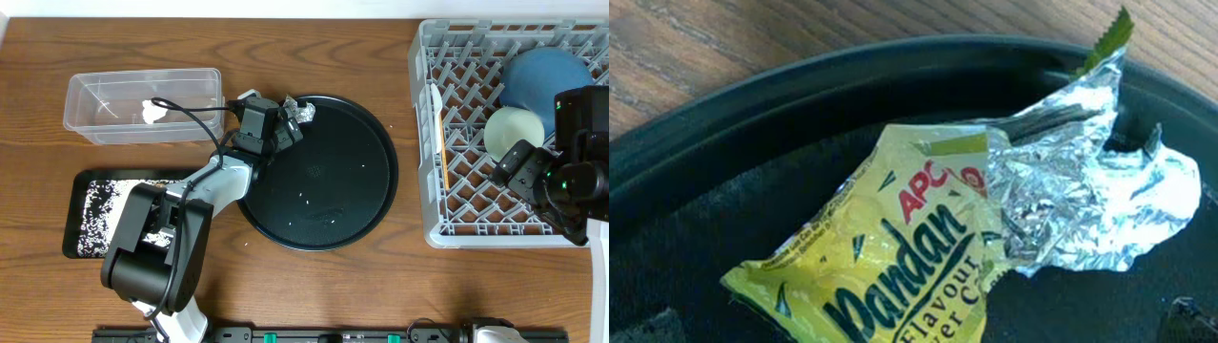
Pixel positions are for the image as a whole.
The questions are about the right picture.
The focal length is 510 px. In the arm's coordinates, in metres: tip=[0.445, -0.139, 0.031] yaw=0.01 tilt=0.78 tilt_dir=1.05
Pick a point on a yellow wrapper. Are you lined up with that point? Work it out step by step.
Yellow wrapper: at (895, 277)
Spot straight below the gripper: (908, 326)
Error right in the picture ≈ -0.002 m
Error up in the picture ≈ 0.009 m
Picture right, in the arm's axes = (cos(yaw), sin(yaw)) = (cos(0.01), sin(0.01)) = (1.000, 0.010)
Picture up, in the arm's axes = (-sin(yaw), cos(yaw)) = (-0.010, 1.000)
Move = error right × picture right + error up × picture up = -0.002 × (1.000, 0.010) + 0.009 × (-0.010, 1.000) = (-0.002, 0.009) m
New position = tip + move = (0.445, -0.139) + (-0.002, 0.009) = (0.443, -0.130) m
Distance to move = √((-0.002)² + 0.009²) = 0.009 m
Lined up (within 0.02 m)? 0.009 < 0.02, so yes
